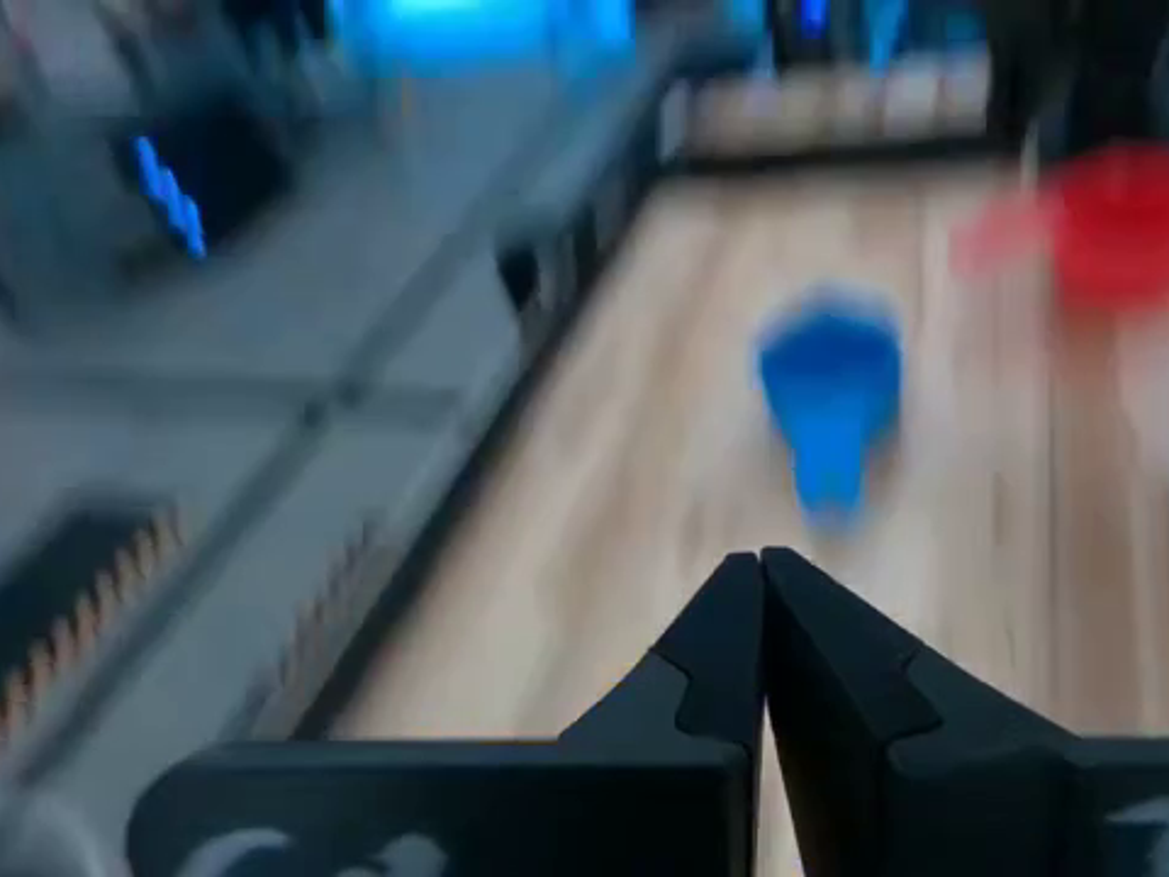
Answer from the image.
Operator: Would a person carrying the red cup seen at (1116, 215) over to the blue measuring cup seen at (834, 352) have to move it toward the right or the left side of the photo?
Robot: Left
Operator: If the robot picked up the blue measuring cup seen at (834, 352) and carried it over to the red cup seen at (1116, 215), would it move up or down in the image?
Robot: Up
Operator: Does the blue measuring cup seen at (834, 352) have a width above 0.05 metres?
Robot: Yep
